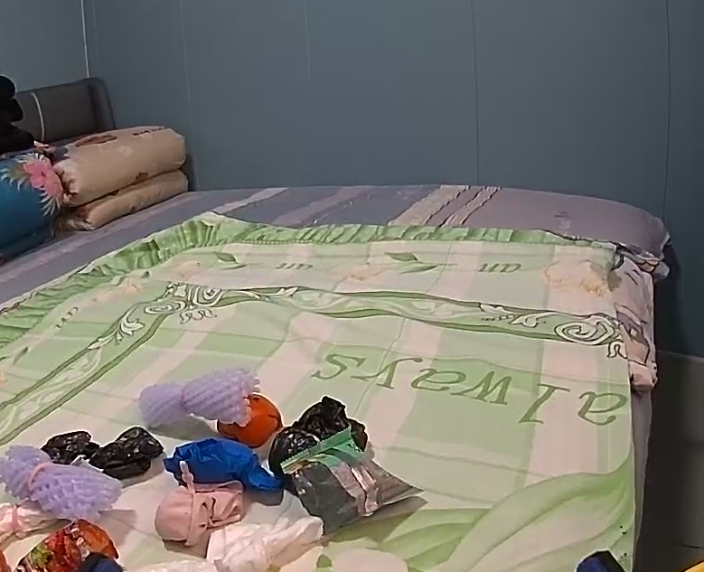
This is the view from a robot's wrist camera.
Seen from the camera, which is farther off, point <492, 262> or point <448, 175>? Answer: Point <448, 175>
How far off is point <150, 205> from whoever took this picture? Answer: Approx. 2.05 meters
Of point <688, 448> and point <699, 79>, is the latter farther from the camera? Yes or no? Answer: Yes
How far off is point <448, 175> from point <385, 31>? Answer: Approx. 0.54 meters
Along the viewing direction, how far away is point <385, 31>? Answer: Approx. 1.74 meters
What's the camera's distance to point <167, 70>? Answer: Approx. 2.20 meters
